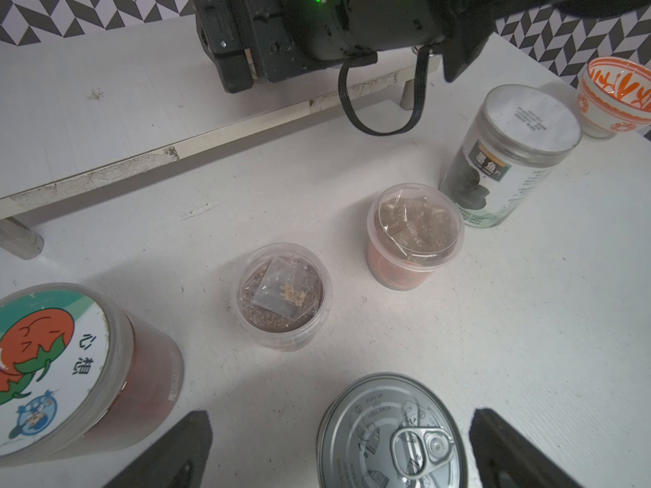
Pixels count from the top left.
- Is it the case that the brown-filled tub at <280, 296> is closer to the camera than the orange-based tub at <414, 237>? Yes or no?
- Yes
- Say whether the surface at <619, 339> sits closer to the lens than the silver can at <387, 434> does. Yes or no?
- No
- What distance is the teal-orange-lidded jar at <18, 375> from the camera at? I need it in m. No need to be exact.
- Approx. 0.13 metres
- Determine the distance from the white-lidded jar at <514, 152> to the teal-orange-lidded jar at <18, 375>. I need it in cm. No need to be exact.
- Approx. 35 centimetres
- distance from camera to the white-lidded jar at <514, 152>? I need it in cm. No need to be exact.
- Approx. 23 centimetres
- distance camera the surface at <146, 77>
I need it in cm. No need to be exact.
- Approx. 28 centimetres
